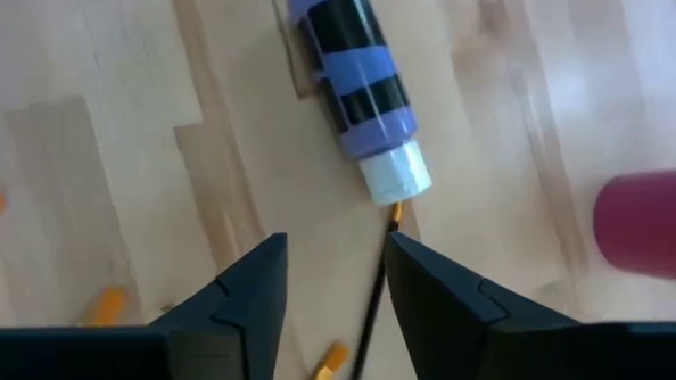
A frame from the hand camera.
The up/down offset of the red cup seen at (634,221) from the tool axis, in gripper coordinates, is 1.1 inches down.
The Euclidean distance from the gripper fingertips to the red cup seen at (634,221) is 7.2 inches.
